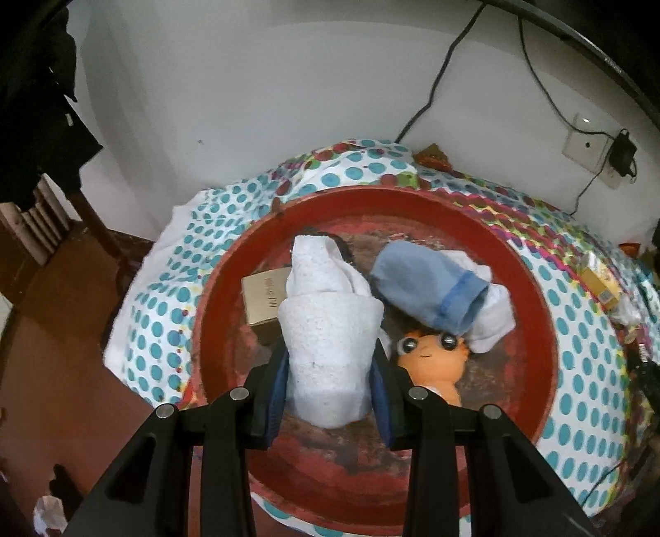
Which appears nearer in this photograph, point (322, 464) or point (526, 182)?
point (322, 464)

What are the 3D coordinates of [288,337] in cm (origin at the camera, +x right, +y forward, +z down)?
(-1.7, 10.4, 2.4)

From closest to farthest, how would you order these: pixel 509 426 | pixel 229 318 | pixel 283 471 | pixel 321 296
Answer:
pixel 509 426, pixel 321 296, pixel 283 471, pixel 229 318

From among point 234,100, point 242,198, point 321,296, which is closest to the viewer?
point 321,296

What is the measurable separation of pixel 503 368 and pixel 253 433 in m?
0.231

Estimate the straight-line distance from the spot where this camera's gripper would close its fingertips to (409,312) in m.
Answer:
0.092

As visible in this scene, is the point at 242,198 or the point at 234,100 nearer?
the point at 234,100

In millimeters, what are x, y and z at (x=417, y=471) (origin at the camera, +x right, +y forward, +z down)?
(21, 44, 45)

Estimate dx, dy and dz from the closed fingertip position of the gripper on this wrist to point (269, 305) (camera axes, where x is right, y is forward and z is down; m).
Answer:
(-0.043, 0.053, -0.017)

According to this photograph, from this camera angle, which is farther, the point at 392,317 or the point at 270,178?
the point at 270,178

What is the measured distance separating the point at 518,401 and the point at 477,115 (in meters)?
0.395

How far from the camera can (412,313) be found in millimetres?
192

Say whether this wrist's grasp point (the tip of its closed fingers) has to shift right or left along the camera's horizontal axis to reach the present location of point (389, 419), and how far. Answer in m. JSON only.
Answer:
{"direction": "right", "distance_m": 0.019}

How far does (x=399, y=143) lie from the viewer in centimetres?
38.2

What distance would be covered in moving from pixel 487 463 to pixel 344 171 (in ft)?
1.117

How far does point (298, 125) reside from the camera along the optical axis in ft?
1.339

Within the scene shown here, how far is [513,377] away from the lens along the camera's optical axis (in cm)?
18.3

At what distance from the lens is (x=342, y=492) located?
14.0 cm

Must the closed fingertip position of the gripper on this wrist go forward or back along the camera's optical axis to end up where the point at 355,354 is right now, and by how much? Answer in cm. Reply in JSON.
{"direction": "back", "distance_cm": 3.5}

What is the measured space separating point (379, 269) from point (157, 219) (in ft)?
3.200

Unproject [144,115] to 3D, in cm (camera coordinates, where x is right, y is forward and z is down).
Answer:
(-49.1, 43.3, -43.8)

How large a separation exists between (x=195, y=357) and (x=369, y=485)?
0.537 feet

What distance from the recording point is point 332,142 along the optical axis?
0.421 metres

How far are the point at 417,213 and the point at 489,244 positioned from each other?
3.69 inches

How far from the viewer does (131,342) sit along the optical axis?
1.077 ft

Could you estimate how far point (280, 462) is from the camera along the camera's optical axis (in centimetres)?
15.4

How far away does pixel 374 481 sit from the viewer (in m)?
0.145
